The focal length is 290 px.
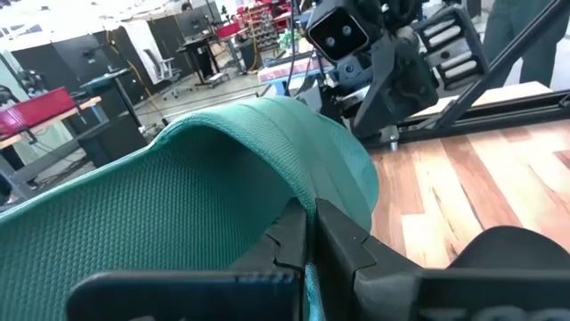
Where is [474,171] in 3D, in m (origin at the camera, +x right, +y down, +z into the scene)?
(0.284, 0.013, 0.433)

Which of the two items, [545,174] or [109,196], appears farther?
[545,174]

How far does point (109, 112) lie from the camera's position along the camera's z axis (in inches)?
141.60

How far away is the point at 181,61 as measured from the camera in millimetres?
4859

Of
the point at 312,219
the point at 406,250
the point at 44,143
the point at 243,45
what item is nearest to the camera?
the point at 312,219

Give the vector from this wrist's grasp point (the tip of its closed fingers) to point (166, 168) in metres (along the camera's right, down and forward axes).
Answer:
(-0.063, -0.017, 0.017)

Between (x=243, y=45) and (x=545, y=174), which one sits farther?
(x=243, y=45)

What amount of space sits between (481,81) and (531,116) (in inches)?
4.33

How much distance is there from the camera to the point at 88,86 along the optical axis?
344.1 centimetres

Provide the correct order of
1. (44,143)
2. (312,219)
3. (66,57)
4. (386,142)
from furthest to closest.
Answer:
1. (66,57)
2. (44,143)
3. (386,142)
4. (312,219)

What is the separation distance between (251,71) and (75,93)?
2532 mm

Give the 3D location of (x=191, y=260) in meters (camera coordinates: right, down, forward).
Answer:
(-0.042, 0.043, 0.128)

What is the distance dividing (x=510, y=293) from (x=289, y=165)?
0.071 m

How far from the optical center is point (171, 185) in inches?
5.04

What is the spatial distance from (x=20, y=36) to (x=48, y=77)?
49.6cm

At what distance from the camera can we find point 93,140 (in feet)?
10.019

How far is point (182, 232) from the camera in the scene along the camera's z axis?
0.127 metres

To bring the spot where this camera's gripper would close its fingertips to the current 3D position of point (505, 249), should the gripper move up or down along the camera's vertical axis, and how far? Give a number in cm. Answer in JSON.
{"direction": "down", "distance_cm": 6.2}

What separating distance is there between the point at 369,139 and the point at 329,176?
1.544 feet

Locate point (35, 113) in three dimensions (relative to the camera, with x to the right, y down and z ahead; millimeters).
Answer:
(-2326, -456, 2636)

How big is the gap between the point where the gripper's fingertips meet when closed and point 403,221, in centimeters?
32.6

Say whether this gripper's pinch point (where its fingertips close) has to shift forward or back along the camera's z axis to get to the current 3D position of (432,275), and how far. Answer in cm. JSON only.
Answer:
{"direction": "back", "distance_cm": 7.4}

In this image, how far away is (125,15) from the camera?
4060 mm

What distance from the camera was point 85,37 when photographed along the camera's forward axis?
3.649 metres

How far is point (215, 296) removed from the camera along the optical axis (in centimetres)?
3.5
